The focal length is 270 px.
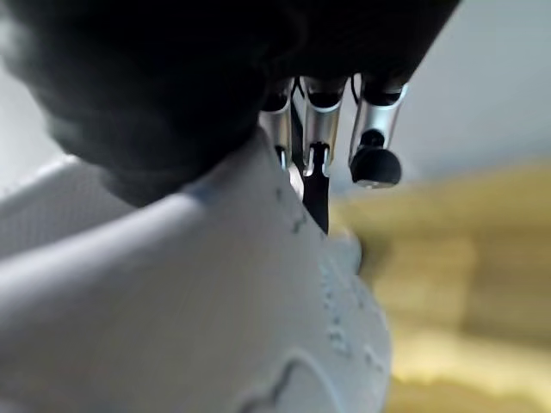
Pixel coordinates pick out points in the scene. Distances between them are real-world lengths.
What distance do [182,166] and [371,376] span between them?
92 millimetres

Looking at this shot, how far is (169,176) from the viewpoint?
6.1 centimetres

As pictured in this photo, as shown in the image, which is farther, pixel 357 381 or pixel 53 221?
pixel 357 381

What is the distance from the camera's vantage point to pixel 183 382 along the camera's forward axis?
5.0 cm

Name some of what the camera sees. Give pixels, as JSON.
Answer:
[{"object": "slipper", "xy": [216, 327]}]

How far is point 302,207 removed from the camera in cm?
8.6

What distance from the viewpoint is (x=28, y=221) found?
65 mm

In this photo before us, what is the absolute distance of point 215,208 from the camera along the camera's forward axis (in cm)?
6.1

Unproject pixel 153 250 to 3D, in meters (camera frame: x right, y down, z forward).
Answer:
(-0.023, 0.007, 0.056)

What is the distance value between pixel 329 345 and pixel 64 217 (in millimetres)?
78

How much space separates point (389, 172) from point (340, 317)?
64 mm

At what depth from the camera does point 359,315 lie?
0.309 ft

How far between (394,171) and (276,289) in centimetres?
7.8

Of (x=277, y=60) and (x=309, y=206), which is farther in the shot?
(x=309, y=206)

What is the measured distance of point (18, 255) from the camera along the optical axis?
0.205ft

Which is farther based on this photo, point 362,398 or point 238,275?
point 362,398

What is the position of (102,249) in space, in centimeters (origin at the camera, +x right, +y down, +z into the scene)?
(-3.3, 0.6, 5.5)

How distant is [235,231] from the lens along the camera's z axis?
6.3cm
